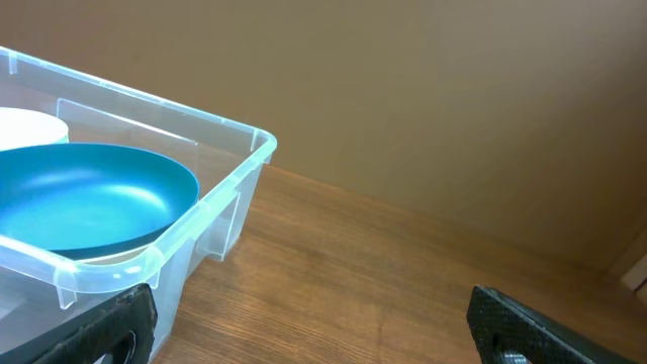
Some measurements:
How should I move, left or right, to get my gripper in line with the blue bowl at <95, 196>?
left

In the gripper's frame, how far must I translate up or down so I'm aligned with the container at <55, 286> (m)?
down by 0.042 meters

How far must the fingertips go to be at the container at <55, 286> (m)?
0.146 meters

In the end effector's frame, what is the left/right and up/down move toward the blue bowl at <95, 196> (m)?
left by 0.258 meters, down by 0.099 meters

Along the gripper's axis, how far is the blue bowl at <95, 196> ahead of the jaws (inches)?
10.1 inches

